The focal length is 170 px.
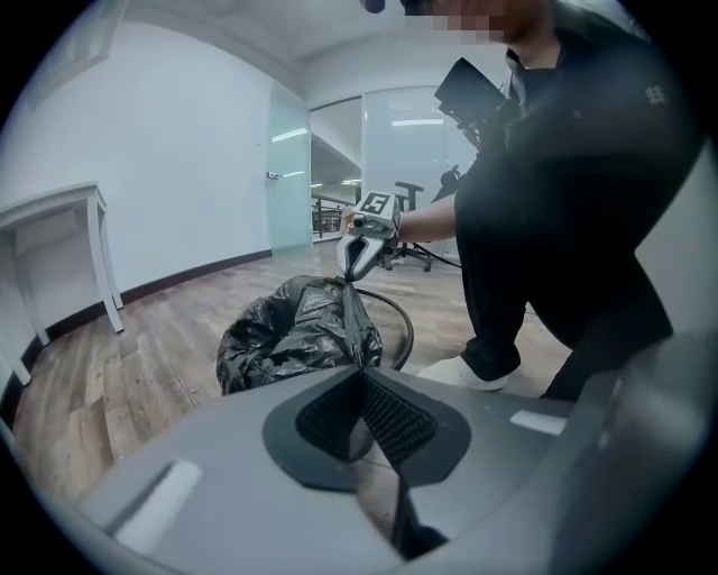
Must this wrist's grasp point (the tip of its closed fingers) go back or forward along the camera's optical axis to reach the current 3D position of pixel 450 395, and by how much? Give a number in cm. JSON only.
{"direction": "back", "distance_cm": 4.9}

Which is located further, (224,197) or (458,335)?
(224,197)

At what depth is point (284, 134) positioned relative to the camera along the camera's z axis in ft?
6.072

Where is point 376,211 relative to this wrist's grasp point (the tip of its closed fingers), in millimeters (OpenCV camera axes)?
(33, -206, 223)

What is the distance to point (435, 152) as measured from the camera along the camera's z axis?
5.848 feet

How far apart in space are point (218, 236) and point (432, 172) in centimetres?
267.9

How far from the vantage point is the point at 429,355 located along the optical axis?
51.5 cm

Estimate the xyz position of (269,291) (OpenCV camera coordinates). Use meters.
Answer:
(-0.565, 0.039, 1.028)

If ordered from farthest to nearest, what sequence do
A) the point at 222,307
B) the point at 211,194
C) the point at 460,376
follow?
the point at 211,194
the point at 222,307
the point at 460,376

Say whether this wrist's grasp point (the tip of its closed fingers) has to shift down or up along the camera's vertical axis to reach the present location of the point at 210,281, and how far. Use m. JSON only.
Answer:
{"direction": "up", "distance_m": 0.089}

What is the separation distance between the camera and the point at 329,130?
9.341 ft

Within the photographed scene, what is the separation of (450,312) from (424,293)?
0.258 metres

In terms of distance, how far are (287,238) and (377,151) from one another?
6.002ft

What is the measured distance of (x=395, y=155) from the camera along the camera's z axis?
1.955 m

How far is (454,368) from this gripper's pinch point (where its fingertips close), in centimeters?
39.7

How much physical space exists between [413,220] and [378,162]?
2.307m

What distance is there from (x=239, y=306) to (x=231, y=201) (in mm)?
1428

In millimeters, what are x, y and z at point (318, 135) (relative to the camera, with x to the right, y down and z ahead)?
(-770, -2990, 2665)

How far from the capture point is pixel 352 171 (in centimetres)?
410.3

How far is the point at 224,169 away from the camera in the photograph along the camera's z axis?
1.300m

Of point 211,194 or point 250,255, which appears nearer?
point 211,194

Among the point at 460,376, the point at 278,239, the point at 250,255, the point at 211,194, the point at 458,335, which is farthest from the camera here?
the point at 278,239

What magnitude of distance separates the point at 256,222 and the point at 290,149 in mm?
1294

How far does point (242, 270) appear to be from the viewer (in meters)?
1.528

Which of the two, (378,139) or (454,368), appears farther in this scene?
(378,139)

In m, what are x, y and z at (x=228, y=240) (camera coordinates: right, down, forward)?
(-1.404, -0.488, 1.559)

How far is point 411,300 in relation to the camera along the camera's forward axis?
92.3 cm
